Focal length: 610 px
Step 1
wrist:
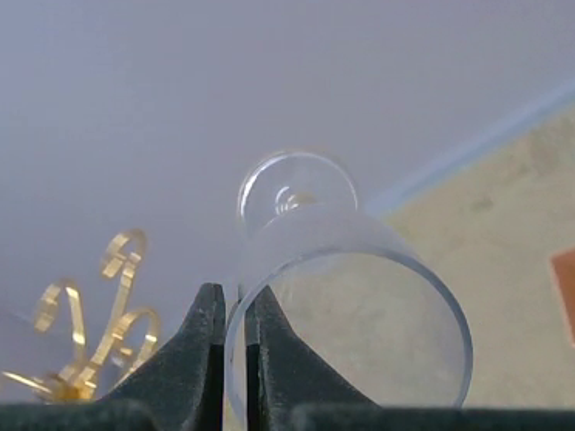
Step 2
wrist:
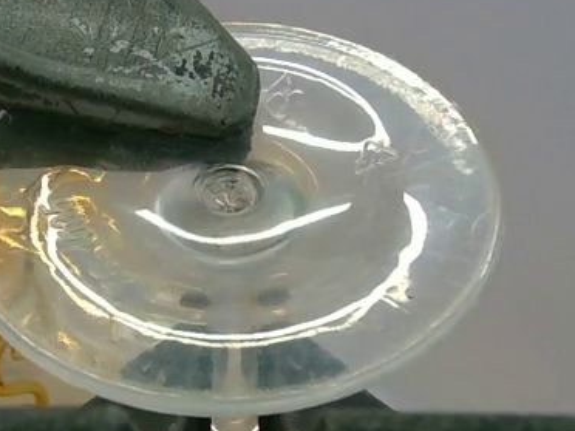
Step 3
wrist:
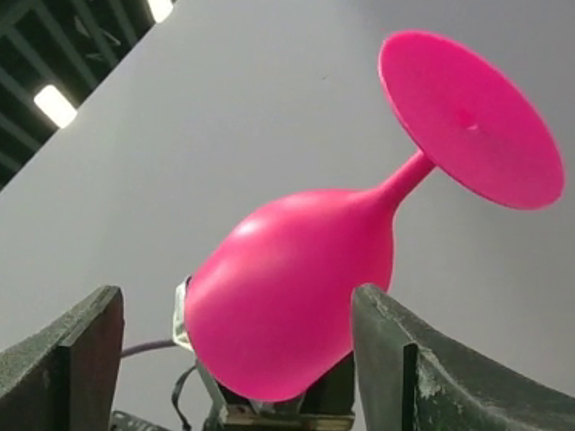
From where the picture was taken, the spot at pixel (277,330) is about 0.263 m away.
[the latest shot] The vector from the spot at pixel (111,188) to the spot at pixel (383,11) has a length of 0.409 m.
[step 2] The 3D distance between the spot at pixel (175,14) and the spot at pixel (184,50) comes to 0.006 m.
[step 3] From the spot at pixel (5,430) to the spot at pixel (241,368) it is 0.206 m.
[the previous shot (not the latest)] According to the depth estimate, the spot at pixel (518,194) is 0.627 m from the camera.
